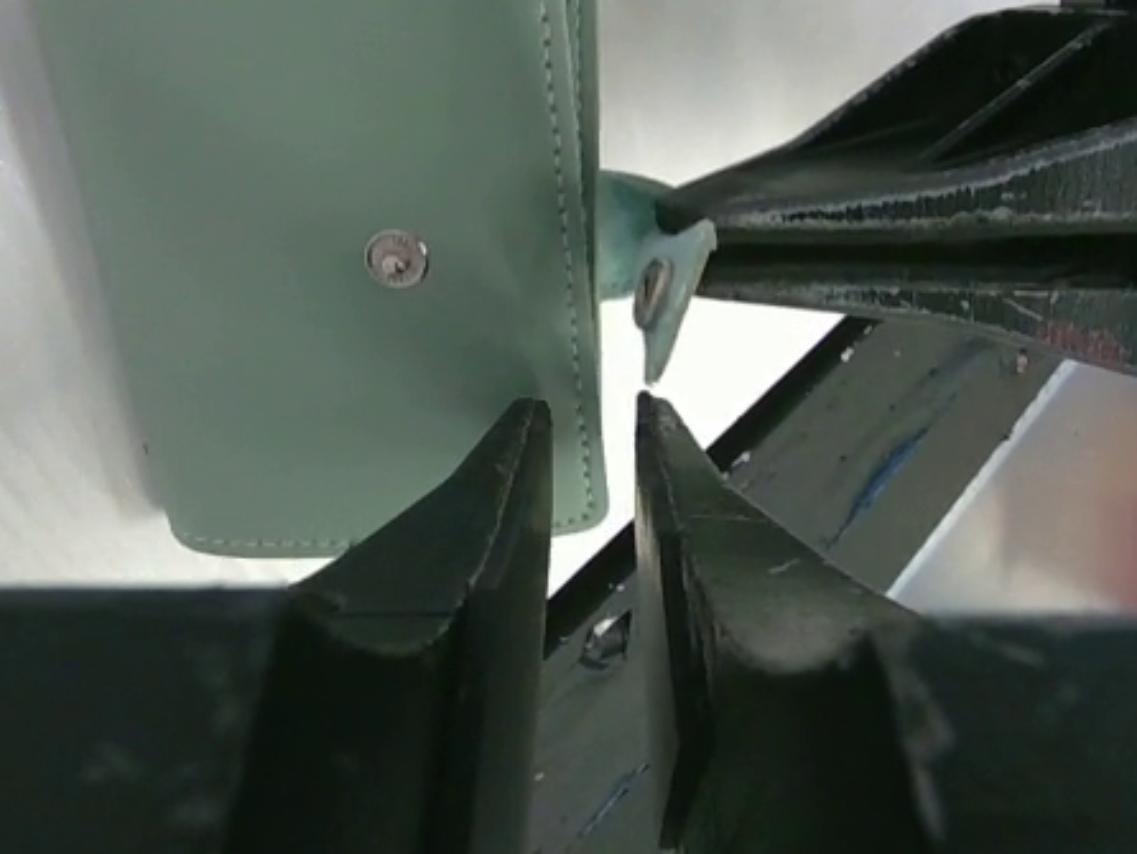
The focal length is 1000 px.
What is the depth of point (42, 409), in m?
0.157
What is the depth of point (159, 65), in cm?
13.7
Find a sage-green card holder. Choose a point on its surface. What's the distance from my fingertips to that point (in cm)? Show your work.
Where the fingertips would meet: at (590, 423), depth ≈ 14.9 cm
Sage-green card holder: at (319, 62), depth ≈ 13.4 cm
Forward = object depth - fingertip depth = 13.4 - 14.9 = -1.5 cm
Right of the fingertips ≈ -3.7 cm
Down from the fingertips ≈ -5.0 cm
Straight-line distance = √(forward² + right² + down²) = √((-1.5)² + (-3.7)² + (-5.0)²) = 6.4 cm
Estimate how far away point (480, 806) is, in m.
0.064
